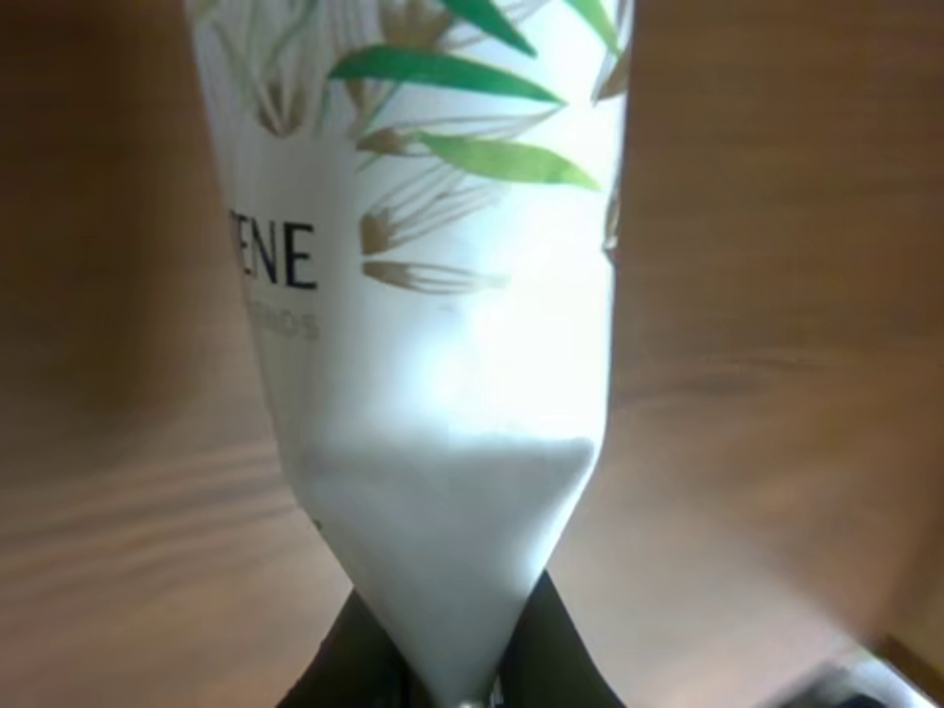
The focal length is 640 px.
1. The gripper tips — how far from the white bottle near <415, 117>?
approximately 6.6 centimeters
